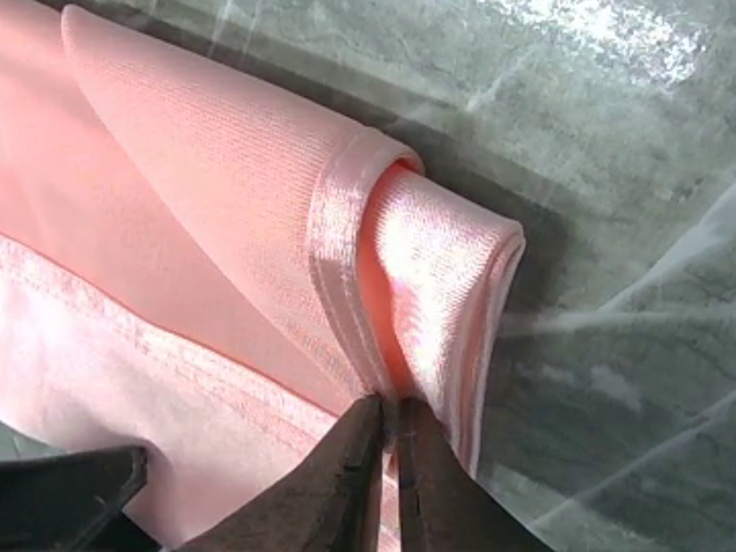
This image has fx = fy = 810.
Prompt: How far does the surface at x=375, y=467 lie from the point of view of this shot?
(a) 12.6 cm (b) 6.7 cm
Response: (a)

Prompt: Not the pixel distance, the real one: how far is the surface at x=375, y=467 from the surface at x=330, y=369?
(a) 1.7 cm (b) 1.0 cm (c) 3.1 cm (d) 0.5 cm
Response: (c)

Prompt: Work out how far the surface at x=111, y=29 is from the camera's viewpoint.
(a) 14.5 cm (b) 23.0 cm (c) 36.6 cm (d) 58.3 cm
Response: (a)

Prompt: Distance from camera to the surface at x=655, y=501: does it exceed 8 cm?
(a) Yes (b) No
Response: (a)

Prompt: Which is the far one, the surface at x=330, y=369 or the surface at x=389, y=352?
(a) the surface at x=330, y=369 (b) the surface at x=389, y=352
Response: (a)

